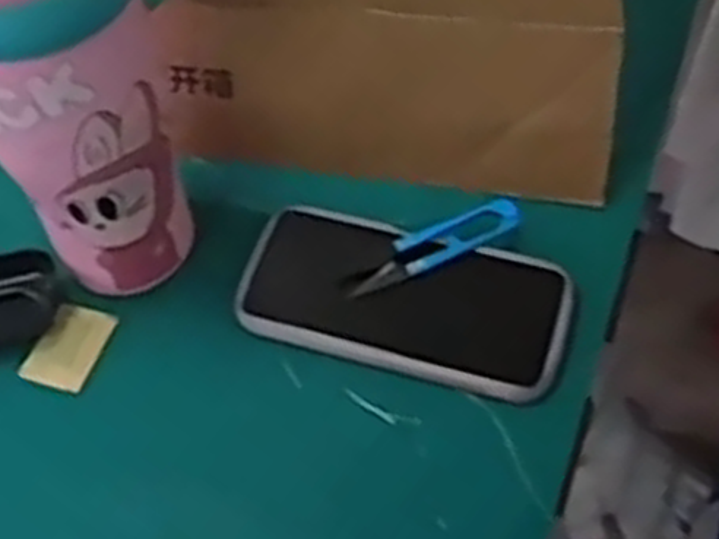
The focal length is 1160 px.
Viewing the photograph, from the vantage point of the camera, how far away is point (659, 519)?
4.413 ft

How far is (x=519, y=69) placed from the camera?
2.069 ft

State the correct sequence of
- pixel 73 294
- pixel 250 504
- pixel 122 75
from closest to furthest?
pixel 122 75, pixel 250 504, pixel 73 294

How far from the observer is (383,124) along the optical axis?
2.195ft

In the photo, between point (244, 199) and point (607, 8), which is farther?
point (244, 199)

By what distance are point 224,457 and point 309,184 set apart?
0.180 m

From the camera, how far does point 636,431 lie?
4.518ft

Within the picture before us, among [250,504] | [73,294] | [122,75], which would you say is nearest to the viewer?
[122,75]

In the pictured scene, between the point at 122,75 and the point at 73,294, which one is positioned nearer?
the point at 122,75

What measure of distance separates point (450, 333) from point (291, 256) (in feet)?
0.325

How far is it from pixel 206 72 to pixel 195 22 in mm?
32

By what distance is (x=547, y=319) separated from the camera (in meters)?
0.619

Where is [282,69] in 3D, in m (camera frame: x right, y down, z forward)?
(-0.044, -0.116, 0.662)

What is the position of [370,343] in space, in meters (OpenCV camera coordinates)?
(0.006, 0.038, 0.612)

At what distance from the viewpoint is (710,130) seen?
1033 mm

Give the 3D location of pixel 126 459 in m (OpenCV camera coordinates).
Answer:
(-0.118, 0.096, 0.596)

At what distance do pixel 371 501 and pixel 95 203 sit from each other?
201 millimetres

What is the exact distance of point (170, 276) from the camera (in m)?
0.659

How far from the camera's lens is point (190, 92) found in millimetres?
681

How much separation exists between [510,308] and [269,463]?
149 millimetres

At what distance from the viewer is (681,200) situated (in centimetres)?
104.6

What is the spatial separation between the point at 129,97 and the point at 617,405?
97.4 centimetres

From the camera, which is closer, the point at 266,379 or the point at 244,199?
the point at 266,379
